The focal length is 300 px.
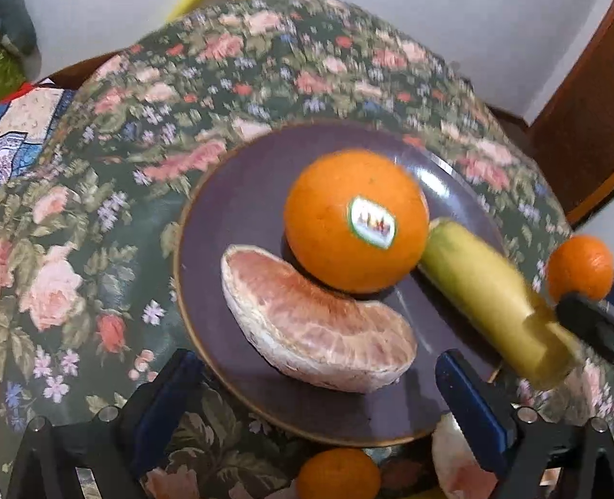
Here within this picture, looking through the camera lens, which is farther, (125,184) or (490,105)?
(490,105)

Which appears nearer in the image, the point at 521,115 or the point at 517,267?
the point at 517,267

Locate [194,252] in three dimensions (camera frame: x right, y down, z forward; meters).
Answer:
(-0.054, 0.001, 0.135)

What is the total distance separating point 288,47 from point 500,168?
0.30 metres

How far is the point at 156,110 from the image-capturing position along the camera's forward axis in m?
0.26

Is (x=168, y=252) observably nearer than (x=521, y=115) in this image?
Yes

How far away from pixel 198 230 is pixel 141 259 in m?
0.04

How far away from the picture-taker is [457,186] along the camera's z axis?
0.604 feet

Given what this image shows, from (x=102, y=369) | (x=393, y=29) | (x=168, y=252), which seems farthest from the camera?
(x=393, y=29)

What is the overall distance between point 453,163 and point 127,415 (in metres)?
0.28

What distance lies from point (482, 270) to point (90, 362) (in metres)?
0.20

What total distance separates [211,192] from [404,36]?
1.686ft

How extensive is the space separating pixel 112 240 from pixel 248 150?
9.5cm

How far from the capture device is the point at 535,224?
0.21m

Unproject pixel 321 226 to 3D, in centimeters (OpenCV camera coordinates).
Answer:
(0.6, -0.9, 11.3)

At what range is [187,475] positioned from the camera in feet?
0.29

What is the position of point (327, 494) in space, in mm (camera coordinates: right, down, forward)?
(7, 90, 81)

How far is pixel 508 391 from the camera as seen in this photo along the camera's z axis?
127 mm

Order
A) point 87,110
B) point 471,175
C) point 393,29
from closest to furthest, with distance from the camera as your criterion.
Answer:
1. point 471,175
2. point 87,110
3. point 393,29

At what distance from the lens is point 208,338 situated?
115mm

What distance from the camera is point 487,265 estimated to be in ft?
0.42

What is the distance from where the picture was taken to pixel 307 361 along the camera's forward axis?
11.0 centimetres

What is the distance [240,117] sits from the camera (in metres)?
0.27
